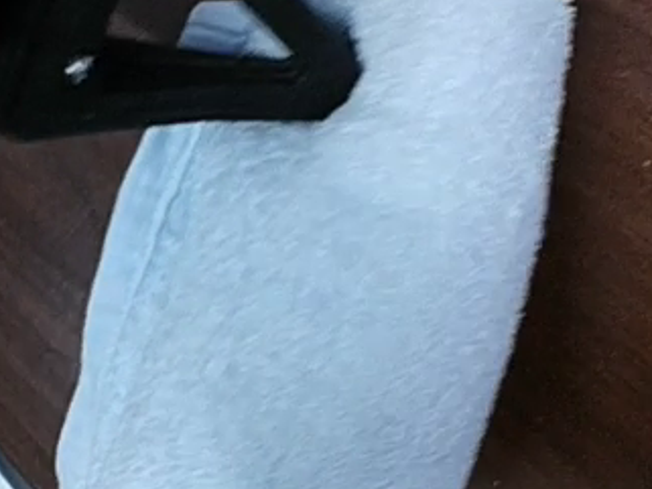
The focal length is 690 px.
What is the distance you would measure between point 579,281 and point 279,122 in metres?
0.085

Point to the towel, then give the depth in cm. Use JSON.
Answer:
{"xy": [344, 352], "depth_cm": 14.1}

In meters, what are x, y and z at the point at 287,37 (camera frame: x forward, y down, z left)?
(0.143, -0.044, 0.008)

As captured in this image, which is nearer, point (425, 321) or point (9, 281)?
point (425, 321)

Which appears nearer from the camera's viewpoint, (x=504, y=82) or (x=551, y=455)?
(x=504, y=82)

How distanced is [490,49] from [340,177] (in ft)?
0.142

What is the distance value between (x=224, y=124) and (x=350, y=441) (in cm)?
8.2

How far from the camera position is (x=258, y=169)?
0.517ft

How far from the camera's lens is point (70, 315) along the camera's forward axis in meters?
0.213

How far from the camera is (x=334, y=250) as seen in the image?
14.5 cm

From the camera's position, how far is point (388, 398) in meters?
0.138

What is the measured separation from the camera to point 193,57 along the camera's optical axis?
0.496 feet

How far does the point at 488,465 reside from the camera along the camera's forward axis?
170 millimetres

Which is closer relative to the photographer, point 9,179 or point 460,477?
point 460,477

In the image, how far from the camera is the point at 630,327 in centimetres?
16.3

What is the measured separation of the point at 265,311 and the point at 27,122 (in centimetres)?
6.4

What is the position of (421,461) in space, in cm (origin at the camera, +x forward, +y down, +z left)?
(13.7, 4.4, -2.1)

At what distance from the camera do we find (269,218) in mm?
152
